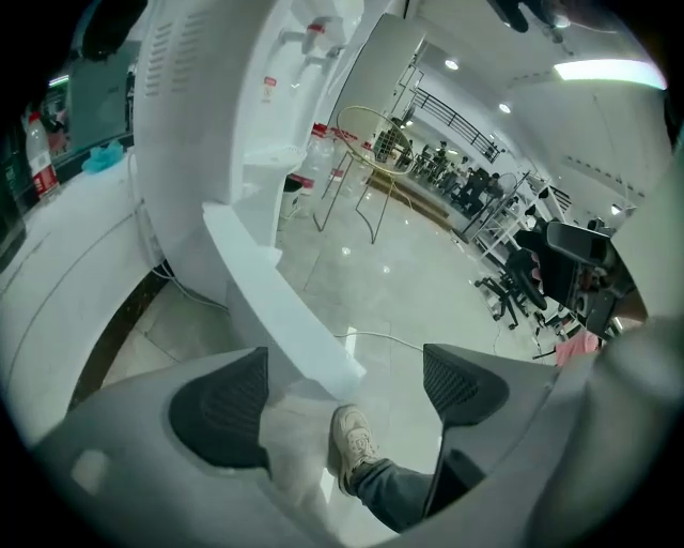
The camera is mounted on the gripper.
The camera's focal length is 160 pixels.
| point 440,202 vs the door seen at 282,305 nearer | The door seen at 282,305 |
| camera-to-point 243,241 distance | 182mm |
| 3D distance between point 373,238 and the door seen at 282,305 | 1025mm |
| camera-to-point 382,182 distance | 2160mm |
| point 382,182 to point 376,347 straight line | 2284mm |
